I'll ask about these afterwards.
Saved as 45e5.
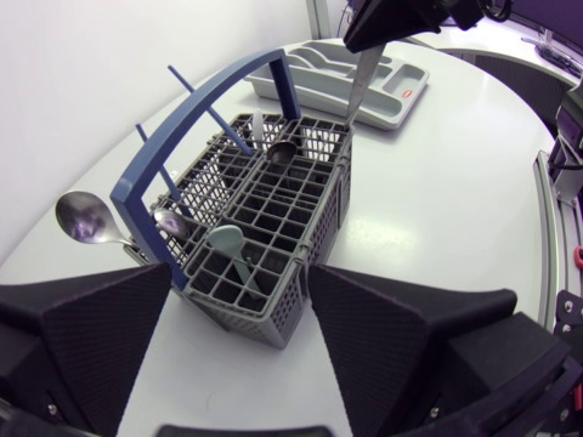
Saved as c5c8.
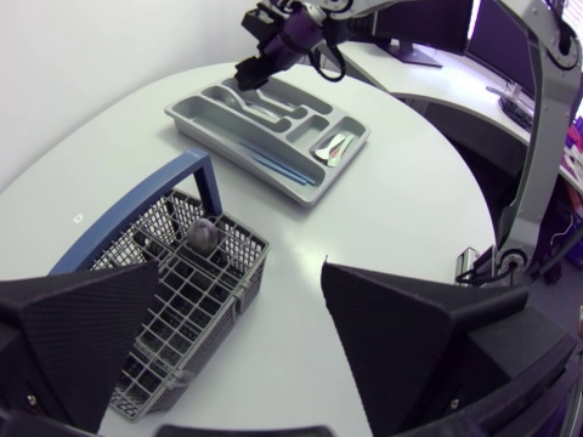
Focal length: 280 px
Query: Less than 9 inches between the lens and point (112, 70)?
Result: No
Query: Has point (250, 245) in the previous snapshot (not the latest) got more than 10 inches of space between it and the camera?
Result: No
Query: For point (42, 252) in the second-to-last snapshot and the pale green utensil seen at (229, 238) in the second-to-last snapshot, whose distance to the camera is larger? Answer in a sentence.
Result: Between point (42, 252) in the second-to-last snapshot and the pale green utensil seen at (229, 238) in the second-to-last snapshot, the one lying at greater depth is point (42, 252) in the second-to-last snapshot.
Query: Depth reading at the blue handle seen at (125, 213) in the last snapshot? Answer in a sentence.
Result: From where the picture was taken, the blue handle seen at (125, 213) in the last snapshot is about 6.0 inches away.
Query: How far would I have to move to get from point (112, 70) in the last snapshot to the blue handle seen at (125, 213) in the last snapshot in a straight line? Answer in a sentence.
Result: From point (112, 70) in the last snapshot to the blue handle seen at (125, 213) in the last snapshot it is 25.4 inches.
